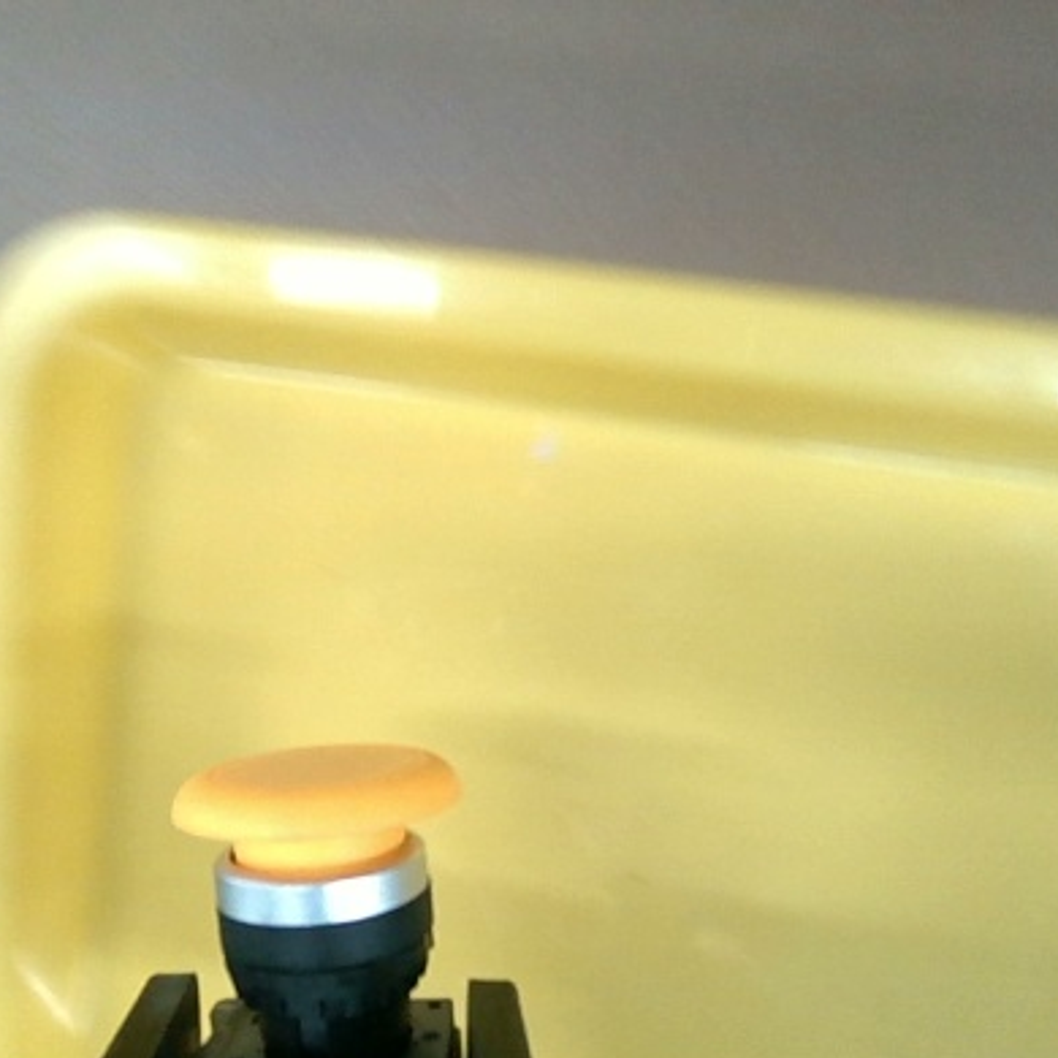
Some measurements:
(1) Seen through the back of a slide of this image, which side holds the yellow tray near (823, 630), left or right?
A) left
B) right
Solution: A) left
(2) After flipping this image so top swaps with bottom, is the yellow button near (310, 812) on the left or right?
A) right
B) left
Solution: B) left
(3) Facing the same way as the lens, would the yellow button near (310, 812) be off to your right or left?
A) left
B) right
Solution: A) left
